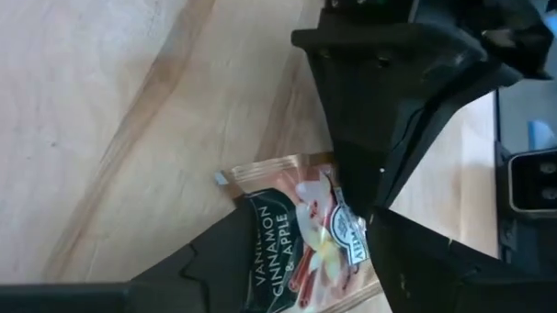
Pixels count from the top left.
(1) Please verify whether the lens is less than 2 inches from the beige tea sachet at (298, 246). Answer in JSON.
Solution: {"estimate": false}
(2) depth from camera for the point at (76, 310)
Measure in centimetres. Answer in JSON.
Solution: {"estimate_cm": 3.5}
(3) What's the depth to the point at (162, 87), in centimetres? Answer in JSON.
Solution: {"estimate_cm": 8.7}
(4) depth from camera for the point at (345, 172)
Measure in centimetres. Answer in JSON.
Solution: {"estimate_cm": 11.1}
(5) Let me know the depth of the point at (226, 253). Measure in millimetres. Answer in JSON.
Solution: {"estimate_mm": 73}
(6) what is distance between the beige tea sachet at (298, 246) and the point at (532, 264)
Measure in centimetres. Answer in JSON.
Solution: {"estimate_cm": 16.9}
